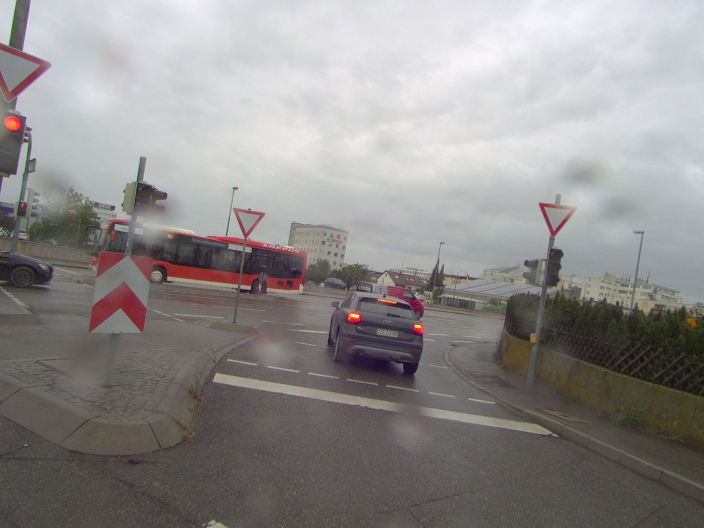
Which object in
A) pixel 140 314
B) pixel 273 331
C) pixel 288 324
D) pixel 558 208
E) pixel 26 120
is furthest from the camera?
pixel 288 324

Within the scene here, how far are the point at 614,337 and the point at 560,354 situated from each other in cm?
141

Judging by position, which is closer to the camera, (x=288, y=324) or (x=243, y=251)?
(x=288, y=324)

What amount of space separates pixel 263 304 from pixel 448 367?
12302 mm

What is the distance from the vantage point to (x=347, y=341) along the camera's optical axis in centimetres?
846

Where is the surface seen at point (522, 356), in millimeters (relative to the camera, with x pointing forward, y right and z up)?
(11545, 4574, -2390)

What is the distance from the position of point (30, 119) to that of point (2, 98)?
38cm

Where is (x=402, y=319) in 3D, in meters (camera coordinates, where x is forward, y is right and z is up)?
(8.61, 1.01, -1.06)

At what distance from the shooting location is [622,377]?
751cm

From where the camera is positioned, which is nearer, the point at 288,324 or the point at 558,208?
the point at 558,208

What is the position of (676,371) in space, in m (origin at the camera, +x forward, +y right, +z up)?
(6.93, 5.23, -1.66)

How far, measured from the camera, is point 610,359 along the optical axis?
800 cm

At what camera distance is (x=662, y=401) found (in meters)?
6.81

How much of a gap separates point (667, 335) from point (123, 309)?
7.96m

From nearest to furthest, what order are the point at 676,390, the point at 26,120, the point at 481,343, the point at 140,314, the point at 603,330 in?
1. the point at 140,314
2. the point at 26,120
3. the point at 676,390
4. the point at 603,330
5. the point at 481,343

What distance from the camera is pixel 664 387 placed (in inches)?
271

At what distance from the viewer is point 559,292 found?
10.9 m

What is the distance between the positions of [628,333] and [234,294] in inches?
748

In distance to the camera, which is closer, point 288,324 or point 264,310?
point 288,324

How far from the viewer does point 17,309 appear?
8207mm

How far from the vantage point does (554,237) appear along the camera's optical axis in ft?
32.2

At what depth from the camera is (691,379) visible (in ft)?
21.4

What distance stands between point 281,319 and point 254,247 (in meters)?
11.3
